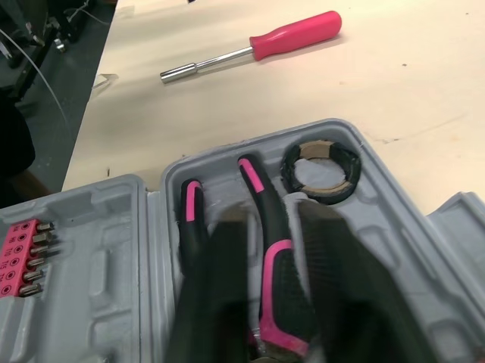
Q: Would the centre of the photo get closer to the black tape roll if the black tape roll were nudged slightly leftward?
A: yes
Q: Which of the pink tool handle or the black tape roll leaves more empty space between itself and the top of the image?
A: the black tape roll
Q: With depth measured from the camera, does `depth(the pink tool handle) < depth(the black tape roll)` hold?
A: no
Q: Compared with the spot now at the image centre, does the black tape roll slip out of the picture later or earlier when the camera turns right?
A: later
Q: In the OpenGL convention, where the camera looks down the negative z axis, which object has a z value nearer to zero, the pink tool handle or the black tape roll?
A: the black tape roll
